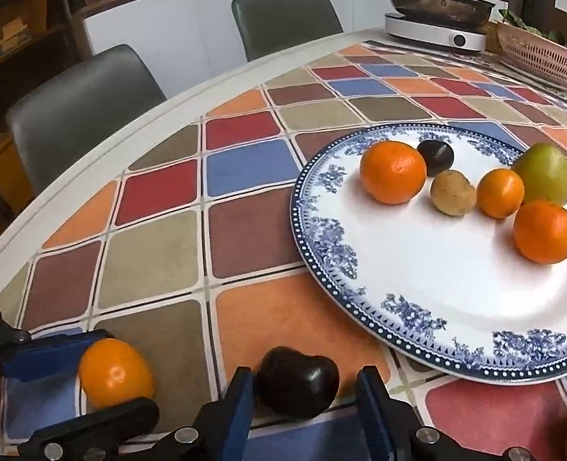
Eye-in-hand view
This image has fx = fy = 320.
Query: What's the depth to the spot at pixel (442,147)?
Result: Around 19.7 centimetres.
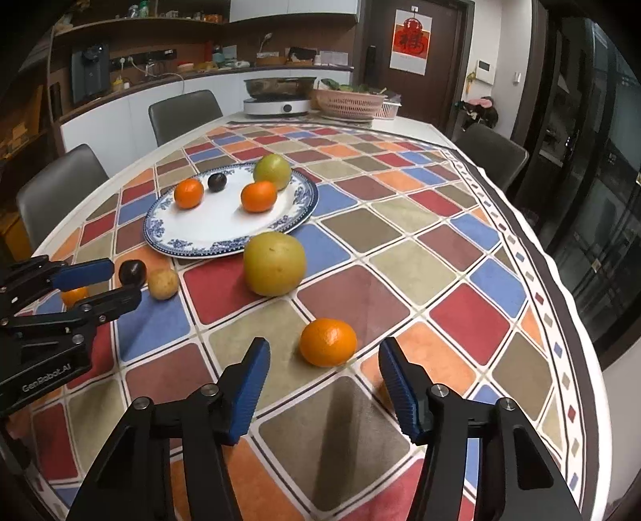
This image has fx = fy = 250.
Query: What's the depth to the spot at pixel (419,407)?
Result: Around 7.0 centimetres.
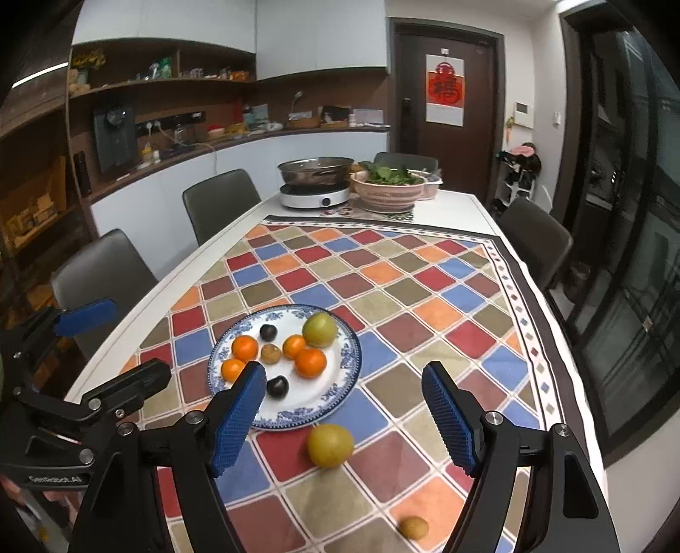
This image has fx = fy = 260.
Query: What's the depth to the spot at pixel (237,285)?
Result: Around 51.0 centimetres.
